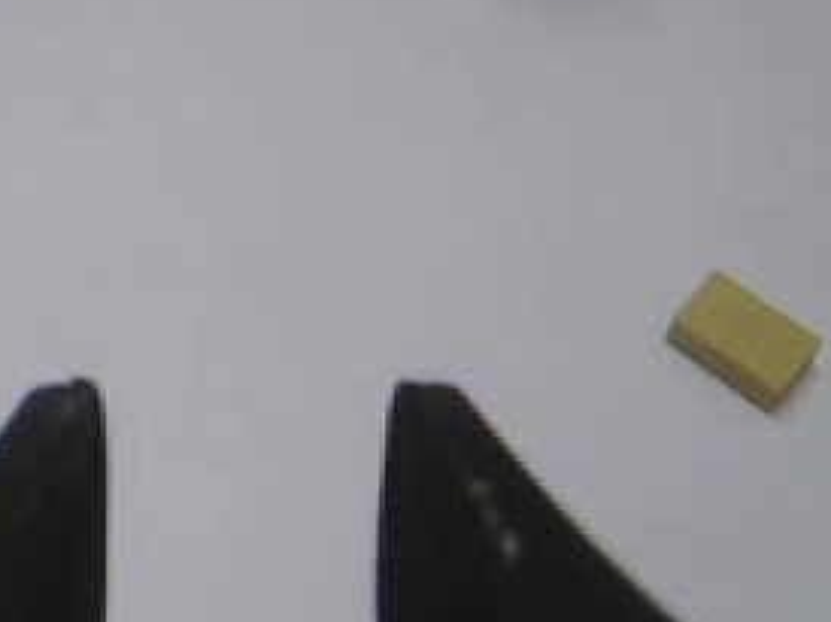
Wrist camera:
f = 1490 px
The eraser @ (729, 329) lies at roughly 0.388 m from the camera.
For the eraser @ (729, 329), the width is 0.022 m.
